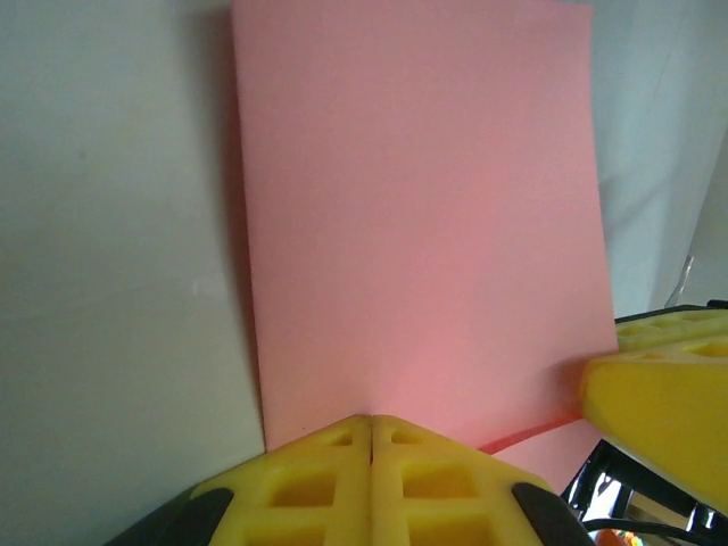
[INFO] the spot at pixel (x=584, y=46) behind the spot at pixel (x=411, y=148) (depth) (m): 0.030
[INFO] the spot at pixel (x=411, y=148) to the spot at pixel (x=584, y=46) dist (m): 0.064
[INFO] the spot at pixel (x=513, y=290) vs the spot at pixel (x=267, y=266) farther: spot at pixel (x=513, y=290)
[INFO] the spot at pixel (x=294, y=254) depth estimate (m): 0.066
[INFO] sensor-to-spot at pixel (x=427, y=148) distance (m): 0.080
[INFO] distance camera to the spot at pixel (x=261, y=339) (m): 0.066
